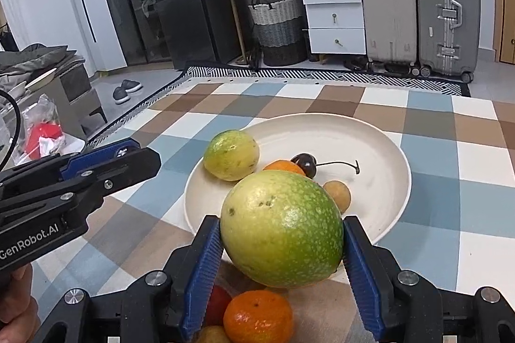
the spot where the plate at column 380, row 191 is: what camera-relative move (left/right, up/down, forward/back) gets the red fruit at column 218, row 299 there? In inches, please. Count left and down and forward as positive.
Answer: -4.9, -2.3, 3.1
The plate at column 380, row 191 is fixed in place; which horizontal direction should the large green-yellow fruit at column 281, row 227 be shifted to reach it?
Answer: right
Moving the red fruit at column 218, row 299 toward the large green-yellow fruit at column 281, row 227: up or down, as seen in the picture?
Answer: up
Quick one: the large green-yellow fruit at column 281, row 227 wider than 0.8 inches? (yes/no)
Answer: yes
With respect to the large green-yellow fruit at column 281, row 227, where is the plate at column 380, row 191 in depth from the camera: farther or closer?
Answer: farther
